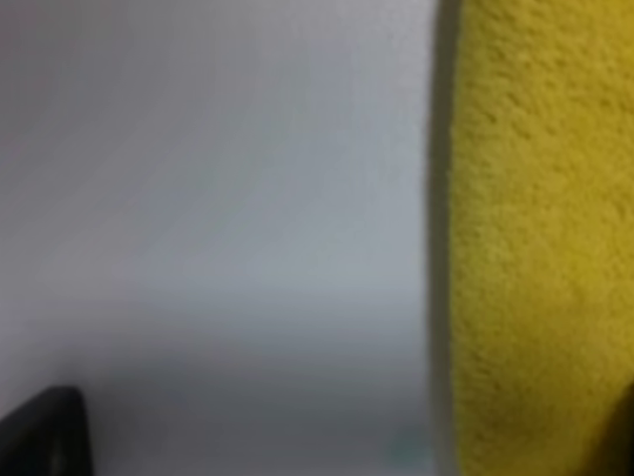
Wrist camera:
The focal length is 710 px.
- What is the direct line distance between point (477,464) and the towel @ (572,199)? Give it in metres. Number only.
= 0.050
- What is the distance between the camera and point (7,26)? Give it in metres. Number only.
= 0.104
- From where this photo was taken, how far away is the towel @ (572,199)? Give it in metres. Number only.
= 0.115
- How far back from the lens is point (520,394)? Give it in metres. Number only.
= 0.122
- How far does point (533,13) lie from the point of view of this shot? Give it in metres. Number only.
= 0.108
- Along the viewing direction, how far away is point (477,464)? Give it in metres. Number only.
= 0.126
